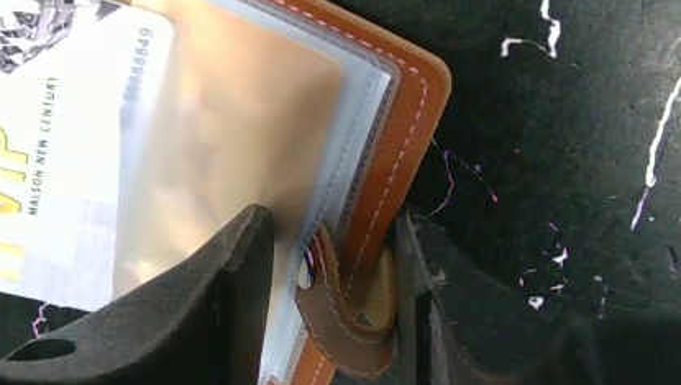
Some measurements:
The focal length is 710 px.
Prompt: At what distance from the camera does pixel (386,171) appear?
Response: 5.5 in

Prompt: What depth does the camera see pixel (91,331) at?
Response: 3.3 in

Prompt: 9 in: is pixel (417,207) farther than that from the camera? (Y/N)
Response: N

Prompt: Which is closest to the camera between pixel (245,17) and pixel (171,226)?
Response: Pixel (245,17)

